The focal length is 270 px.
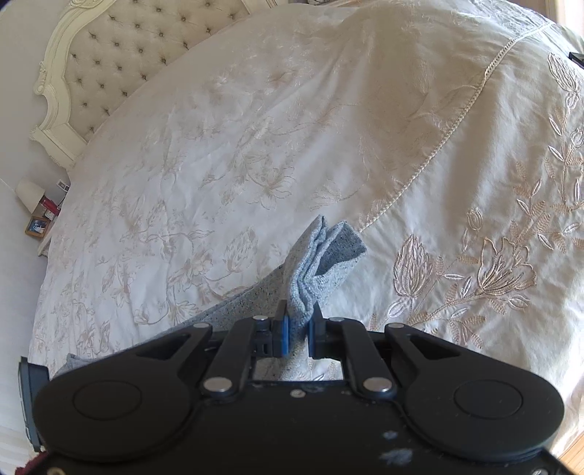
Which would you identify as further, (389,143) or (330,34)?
(330,34)

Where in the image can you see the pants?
(317, 263)

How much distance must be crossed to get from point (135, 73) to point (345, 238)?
5.733 ft

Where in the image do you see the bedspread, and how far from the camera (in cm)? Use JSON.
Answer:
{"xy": [255, 146], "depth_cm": 45.3}

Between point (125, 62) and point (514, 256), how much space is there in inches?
73.44

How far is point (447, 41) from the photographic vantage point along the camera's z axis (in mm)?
247

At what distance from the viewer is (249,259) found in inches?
13.06

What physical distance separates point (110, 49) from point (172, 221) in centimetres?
150.3

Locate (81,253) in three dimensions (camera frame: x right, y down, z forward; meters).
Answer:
(-0.638, 0.030, 0.607)

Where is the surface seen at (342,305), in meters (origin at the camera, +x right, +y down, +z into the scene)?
(0.044, 0.061, 0.261)

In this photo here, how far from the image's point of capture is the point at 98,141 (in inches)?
45.18

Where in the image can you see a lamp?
[29, 194]

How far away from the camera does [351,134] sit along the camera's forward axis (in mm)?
362

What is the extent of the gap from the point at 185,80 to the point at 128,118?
0.389m

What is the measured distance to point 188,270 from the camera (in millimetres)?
367

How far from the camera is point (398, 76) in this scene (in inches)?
12.79

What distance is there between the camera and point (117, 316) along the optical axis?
39.0 cm

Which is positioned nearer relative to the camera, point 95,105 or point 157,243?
point 157,243

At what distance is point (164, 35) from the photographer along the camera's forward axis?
3.556 ft

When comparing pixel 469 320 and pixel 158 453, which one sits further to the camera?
pixel 469 320
